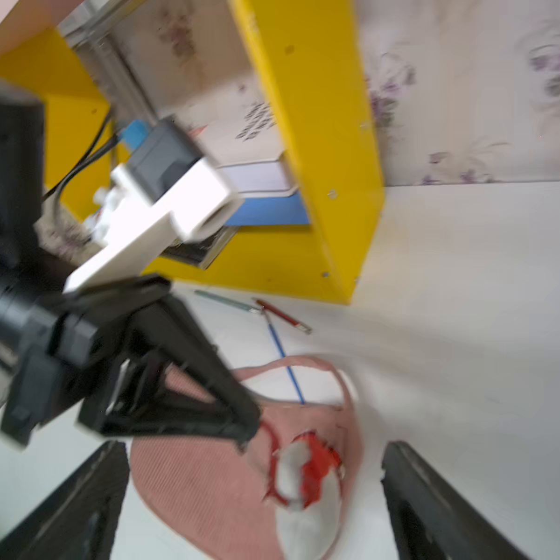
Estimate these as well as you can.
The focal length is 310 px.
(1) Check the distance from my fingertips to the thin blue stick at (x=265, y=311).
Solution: 36.4 centimeters
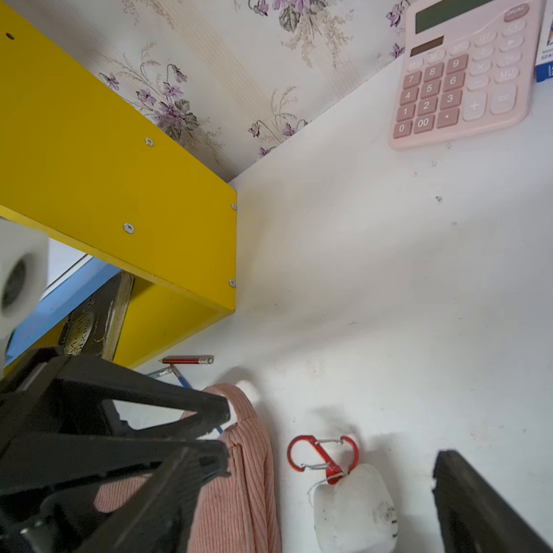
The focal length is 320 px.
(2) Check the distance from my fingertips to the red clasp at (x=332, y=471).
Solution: 16.1 centimeters
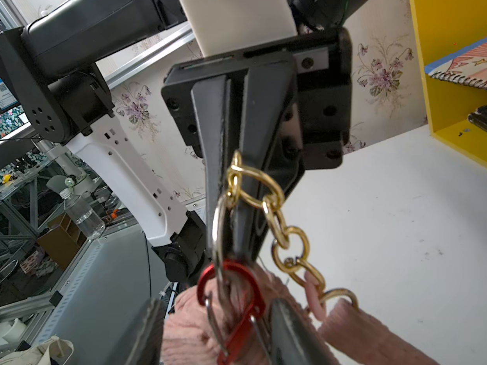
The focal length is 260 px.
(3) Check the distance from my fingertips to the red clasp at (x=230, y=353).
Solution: 1.4 centimeters
